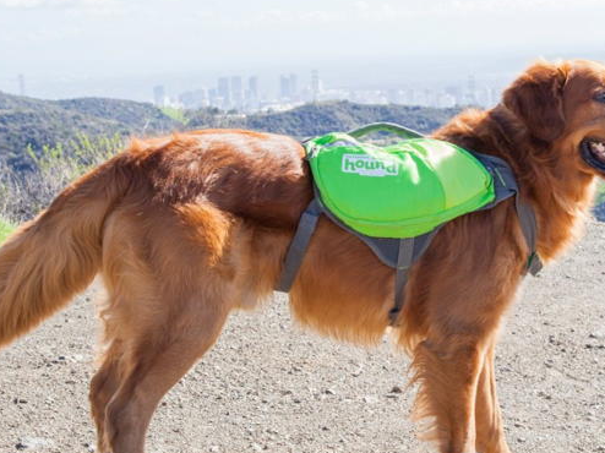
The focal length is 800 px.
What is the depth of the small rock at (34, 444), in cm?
448.4
